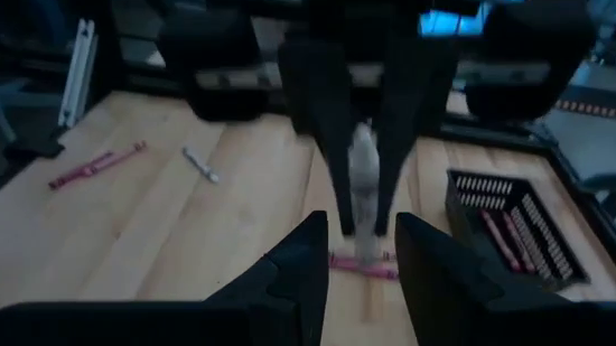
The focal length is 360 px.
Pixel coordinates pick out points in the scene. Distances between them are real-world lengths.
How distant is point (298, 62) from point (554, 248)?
0.38 m

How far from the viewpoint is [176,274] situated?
36.2 cm

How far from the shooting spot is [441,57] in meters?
0.14

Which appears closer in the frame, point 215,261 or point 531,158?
point 215,261

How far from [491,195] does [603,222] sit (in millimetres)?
159

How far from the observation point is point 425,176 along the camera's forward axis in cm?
51.9

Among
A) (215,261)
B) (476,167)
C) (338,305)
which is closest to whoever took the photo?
(338,305)

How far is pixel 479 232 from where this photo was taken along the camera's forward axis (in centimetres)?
44.4

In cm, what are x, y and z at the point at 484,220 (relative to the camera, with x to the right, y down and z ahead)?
(22.7, 6.1, 45.7)

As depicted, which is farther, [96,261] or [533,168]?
[533,168]

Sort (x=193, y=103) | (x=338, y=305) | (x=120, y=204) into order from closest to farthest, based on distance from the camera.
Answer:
(x=193, y=103), (x=338, y=305), (x=120, y=204)

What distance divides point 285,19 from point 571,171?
72.4 centimetres

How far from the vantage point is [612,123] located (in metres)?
2.67

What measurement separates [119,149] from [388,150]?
0.45 metres

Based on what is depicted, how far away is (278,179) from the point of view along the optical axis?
1.580ft

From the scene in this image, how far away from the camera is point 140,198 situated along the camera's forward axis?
432 mm

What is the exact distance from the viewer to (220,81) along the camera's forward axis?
183mm

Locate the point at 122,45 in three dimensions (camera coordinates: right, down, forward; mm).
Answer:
(-292, -202, 587)

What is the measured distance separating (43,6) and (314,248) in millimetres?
1810

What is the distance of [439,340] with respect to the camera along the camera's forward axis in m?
0.07

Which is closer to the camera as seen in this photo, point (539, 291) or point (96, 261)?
point (539, 291)

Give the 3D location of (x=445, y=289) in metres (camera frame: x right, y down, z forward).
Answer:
(0.027, 0.023, 0.070)

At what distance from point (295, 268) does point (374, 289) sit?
32.3 centimetres
